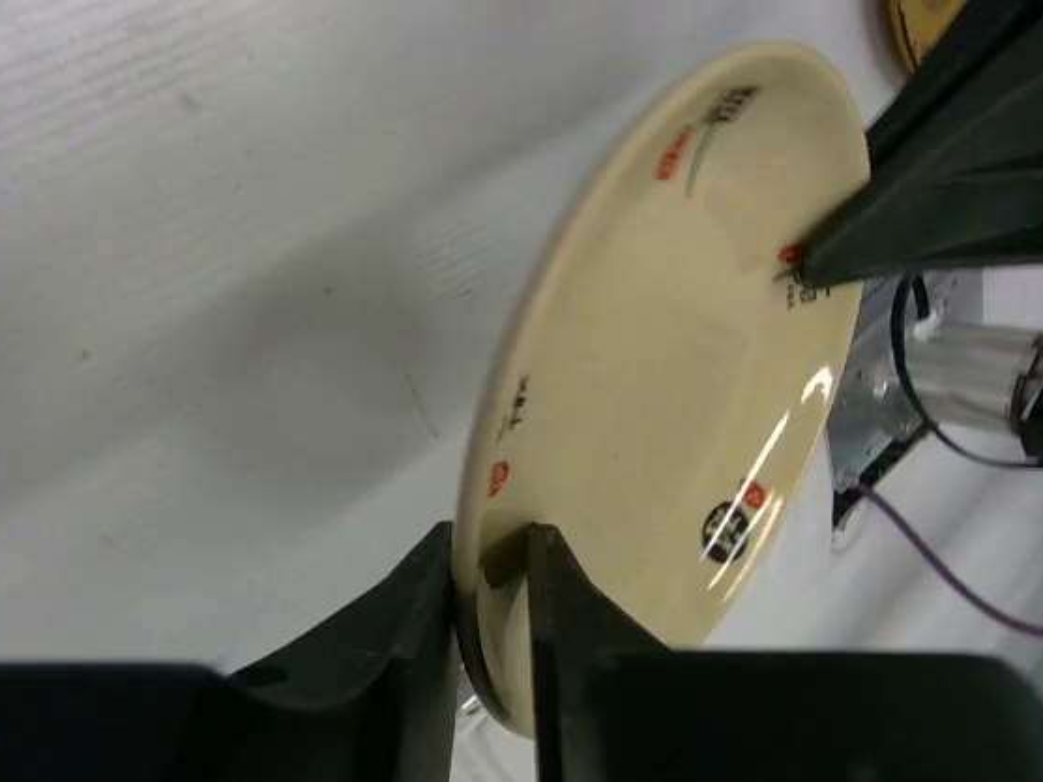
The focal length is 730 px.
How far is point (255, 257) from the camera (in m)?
0.23
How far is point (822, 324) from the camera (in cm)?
20.1
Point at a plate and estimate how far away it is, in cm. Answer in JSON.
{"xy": [669, 358], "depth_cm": 17.6}
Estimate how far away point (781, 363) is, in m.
0.20
